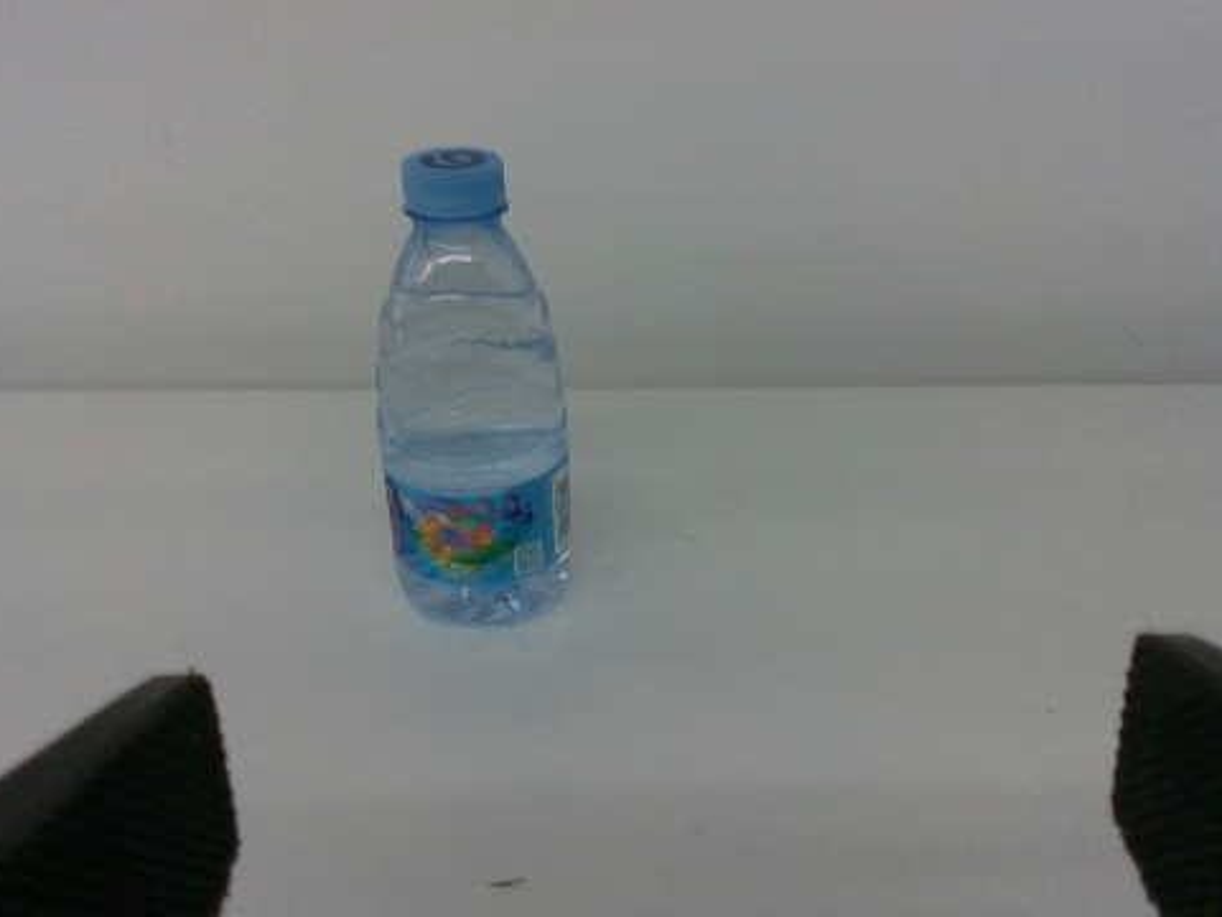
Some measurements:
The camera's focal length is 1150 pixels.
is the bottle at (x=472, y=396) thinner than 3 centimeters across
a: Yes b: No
b: No
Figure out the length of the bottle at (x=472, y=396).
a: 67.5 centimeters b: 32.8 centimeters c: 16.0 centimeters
c: 16.0 centimeters
